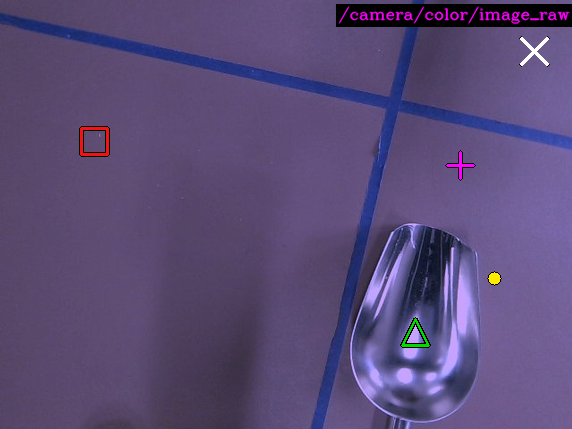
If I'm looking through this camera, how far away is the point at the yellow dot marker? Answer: The depth of the point at the yellow dot marker is 0.349 m.
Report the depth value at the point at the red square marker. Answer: The distance from the camera to the point at the red square marker is 0.359 m.
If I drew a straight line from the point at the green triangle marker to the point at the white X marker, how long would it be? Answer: The distance of the point at the green triangle marker from the point at the white X marker is about 0.254 m.
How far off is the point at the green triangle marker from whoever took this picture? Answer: The point at the green triangle marker is at a depth of 0.333 m.
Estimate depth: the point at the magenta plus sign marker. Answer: The distance between the lens and the point at the magenta plus sign marker is 0.349 m.
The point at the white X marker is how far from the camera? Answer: The distance from the camera to the point at the white X marker is 0.345 m.
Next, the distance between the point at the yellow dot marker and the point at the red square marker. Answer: The point at the yellow dot marker and the point at the red square marker are 0.363 m apart.
